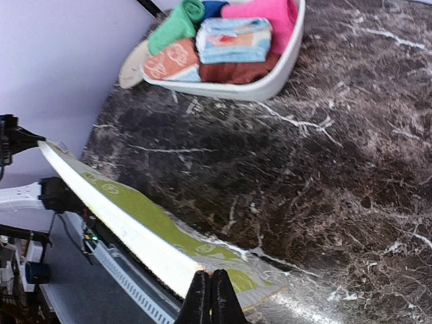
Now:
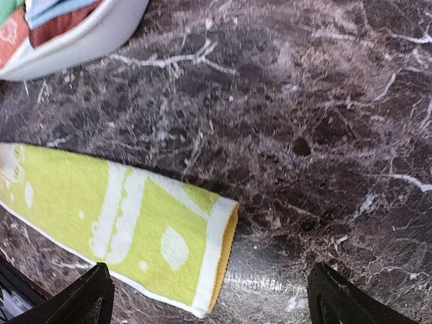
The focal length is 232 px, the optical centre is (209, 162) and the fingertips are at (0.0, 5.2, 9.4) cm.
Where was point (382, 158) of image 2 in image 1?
[411, 222]
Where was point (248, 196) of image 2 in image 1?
[328, 222]
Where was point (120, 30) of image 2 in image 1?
[272, 91]
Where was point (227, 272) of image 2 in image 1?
[301, 264]
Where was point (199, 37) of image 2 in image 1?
[323, 112]
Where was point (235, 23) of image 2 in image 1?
[348, 109]
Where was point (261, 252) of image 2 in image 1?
[325, 257]
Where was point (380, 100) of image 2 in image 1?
[422, 185]
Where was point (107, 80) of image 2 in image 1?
[254, 120]
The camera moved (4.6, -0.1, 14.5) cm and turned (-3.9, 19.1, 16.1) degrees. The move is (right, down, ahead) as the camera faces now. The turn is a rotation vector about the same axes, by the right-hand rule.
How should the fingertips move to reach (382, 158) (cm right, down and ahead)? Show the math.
In image 1: (411, 222)
Lens distortion: too large to triangulate
Depth ≈ 16.6 cm
Right of the camera ≈ 15.3 cm
Down from the camera ≈ -0.3 cm
Offset = (right, down, depth) - fingertips = (15.3, -0.3, 16.6) - (0.0, 5.2, 9.4) = (15.3, -5.5, 7.2) cm
Would the fingertips close on that exact spot? no
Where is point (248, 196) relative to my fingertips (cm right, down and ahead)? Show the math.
In image 1: (328, 222)
Lens distortion: too large to triangulate
Depth ≈ 19.7 cm
Right of the camera = (x - centre x) * depth / focal length = (248 - 209) * 19.7 / 232 = 3.3 cm
Down from the camera = (y - centre y) * depth / focal length = (196 - 162) * 19.7 / 232 = 2.9 cm
Offset = (right, down, depth) - fingertips = (3.3, 2.9, 19.7) - (0.0, 5.2, 9.4) = (3.3, -2.3, 10.3) cm
Would the fingertips close on that exact spot? no
